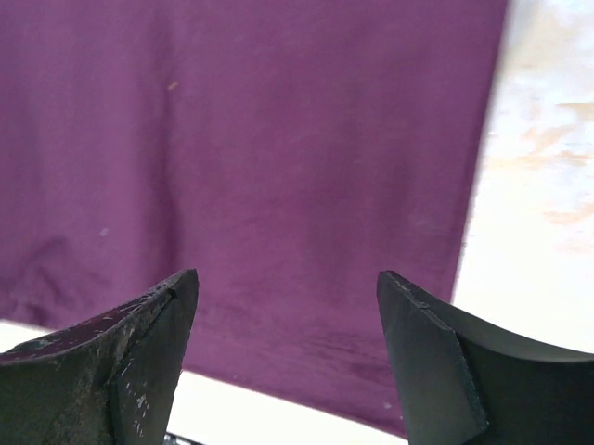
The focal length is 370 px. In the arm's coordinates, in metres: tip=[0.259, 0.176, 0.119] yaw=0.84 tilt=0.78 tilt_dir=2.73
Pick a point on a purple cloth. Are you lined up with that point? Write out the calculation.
Purple cloth: pixel (279, 147)
Where the gripper would land if it went straight down: (335, 234)
Gap right in the picture ~ -0.039 m
Gap up in the picture ~ 0.059 m
Picture right, in the arm's axes = (cos(yaw), sin(yaw)) = (cos(0.84), sin(0.84)) = (0.667, 0.745)
Picture up, in the arm's axes = (-sin(yaw), cos(yaw)) = (-0.745, 0.667)
Move = gap right * picture right + gap up * picture up = -0.039 * (0.667, 0.745) + 0.059 * (-0.745, 0.667) = (-0.070, 0.010) m
New position = tip + move = (0.259, 0.176) + (-0.070, 0.010) = (0.189, 0.186) m
Length of the move = sqrt((-0.070)**2 + 0.010**2) = 0.071 m
Lined up (within 0.02 m)? 0.071 >= 0.02, so no
